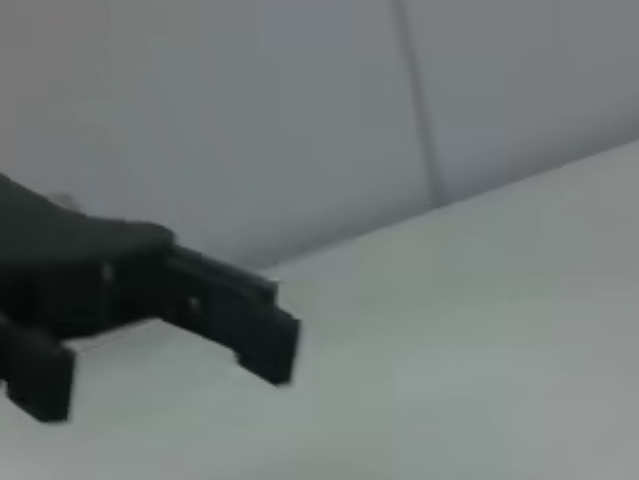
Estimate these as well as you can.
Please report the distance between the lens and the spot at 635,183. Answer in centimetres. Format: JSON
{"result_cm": 88.6}

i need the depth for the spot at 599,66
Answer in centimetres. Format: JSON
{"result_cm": 93.2}

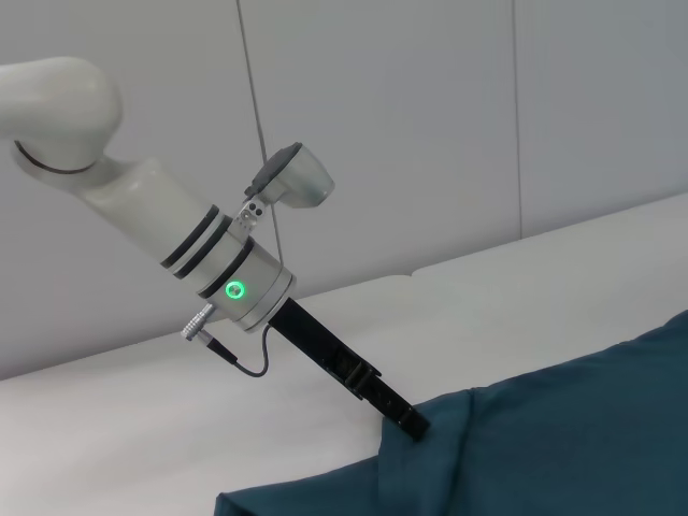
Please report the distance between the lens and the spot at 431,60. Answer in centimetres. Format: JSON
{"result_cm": 85.3}

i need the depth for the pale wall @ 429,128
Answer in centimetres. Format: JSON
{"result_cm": 88.3}

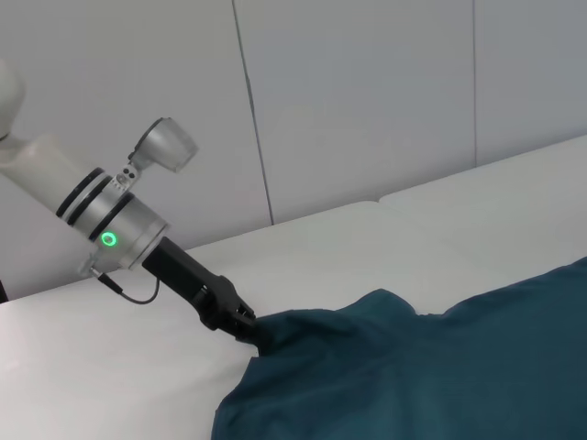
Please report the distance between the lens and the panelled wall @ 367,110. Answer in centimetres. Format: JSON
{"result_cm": 86.7}

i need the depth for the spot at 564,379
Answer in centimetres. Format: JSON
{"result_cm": 47.2}

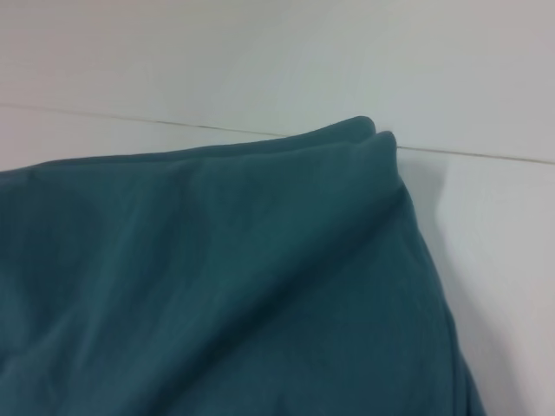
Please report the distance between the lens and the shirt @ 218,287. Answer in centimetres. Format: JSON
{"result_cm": 26.5}

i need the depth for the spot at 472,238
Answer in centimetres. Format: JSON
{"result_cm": 26.7}

